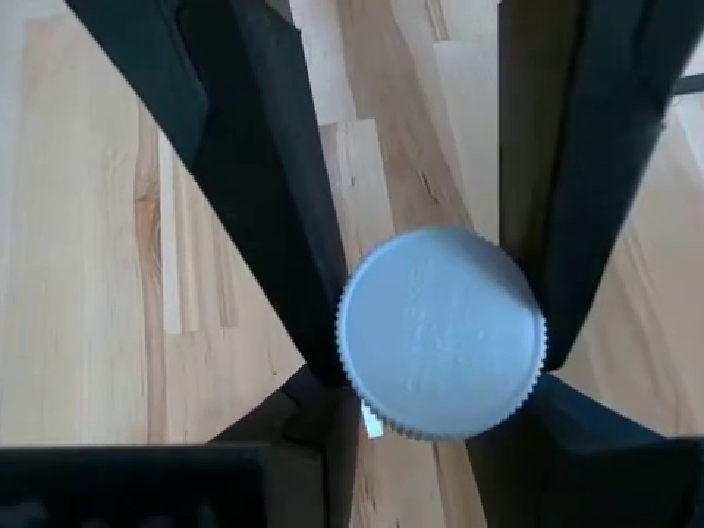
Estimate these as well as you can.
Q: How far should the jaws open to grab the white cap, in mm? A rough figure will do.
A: 26
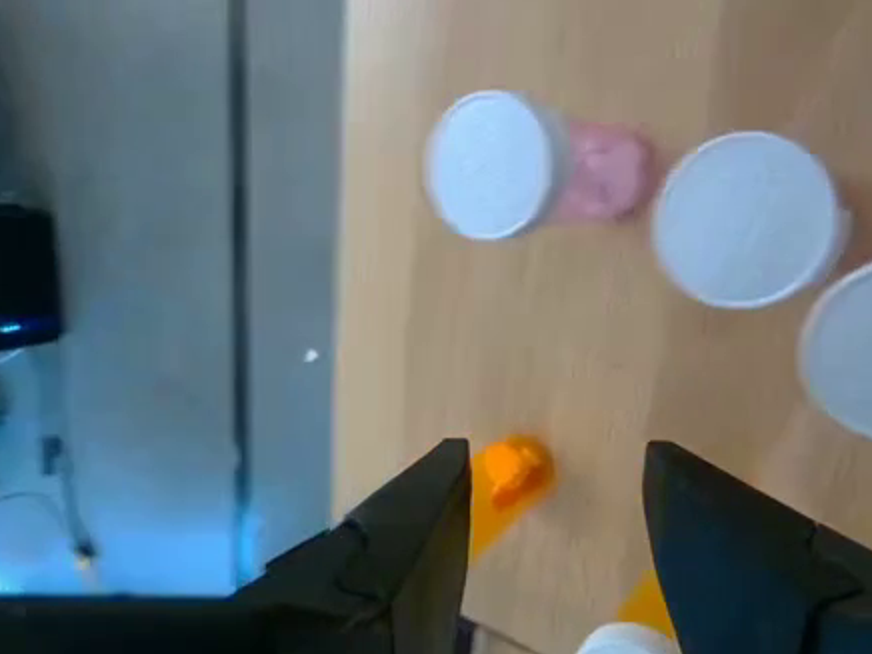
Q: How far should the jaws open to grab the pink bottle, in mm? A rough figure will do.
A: 20
